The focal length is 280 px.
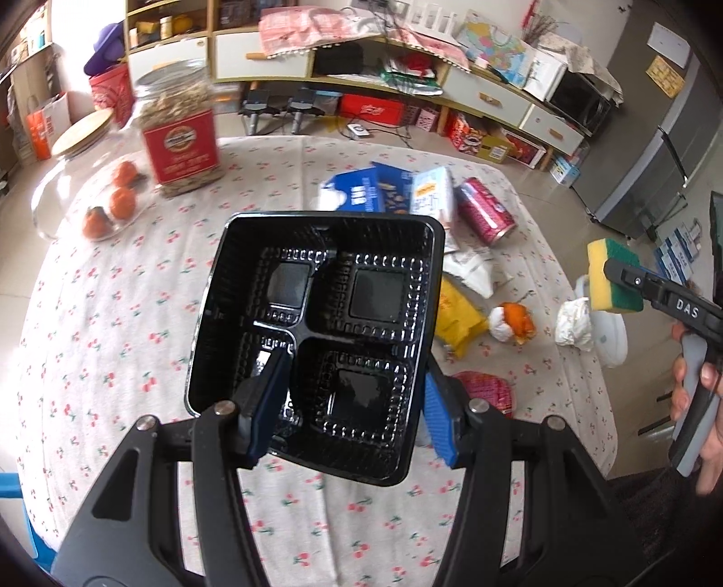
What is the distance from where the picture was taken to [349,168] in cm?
35.2

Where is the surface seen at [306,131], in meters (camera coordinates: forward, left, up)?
(0.947, 0.166, 0.586)

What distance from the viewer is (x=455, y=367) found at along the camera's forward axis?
23.6 cm

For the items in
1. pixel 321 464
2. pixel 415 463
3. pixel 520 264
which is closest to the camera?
pixel 321 464

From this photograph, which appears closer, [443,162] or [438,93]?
[443,162]

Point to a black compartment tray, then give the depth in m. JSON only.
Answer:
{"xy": [316, 289], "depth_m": 0.142}

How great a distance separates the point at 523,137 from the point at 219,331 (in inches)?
63.29

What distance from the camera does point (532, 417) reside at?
218 millimetres

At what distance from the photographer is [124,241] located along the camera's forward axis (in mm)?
232

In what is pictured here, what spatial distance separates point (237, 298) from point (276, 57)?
1044mm

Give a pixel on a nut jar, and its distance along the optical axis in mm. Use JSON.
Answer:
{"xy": [181, 136], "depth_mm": 220}

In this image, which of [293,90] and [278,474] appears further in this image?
[293,90]

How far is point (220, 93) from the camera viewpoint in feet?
2.777

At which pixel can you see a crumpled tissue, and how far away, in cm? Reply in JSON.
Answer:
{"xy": [573, 323], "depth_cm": 23.7}

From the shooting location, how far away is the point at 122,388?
163 mm

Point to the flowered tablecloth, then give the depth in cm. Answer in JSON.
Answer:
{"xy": [113, 343], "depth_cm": 17.9}

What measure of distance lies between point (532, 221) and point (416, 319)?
0.418m

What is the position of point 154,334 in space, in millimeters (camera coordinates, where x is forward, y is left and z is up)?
(195, 169, -44)

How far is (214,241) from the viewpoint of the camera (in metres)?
0.254

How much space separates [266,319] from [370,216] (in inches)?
3.15

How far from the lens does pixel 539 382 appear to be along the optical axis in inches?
9.47
